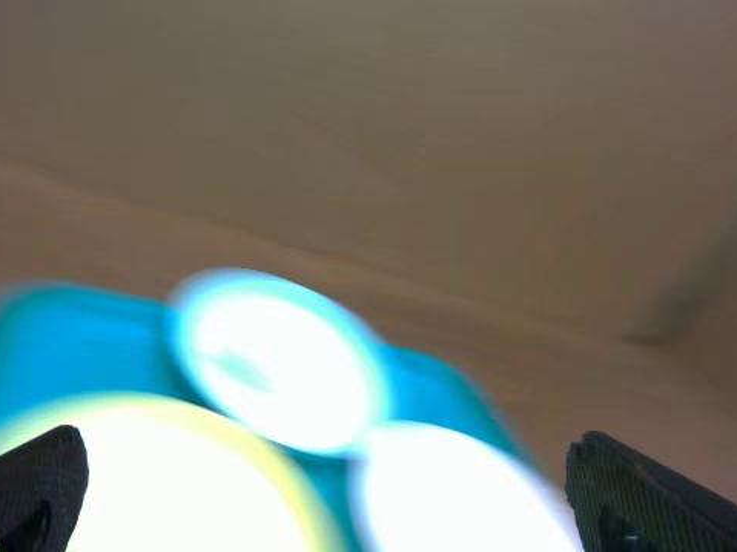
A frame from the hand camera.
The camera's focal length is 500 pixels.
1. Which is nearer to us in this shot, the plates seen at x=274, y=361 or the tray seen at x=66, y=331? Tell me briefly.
Pretty sure it's the tray.
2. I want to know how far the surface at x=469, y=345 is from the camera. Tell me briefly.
0.64 meters.
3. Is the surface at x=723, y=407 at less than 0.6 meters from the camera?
No
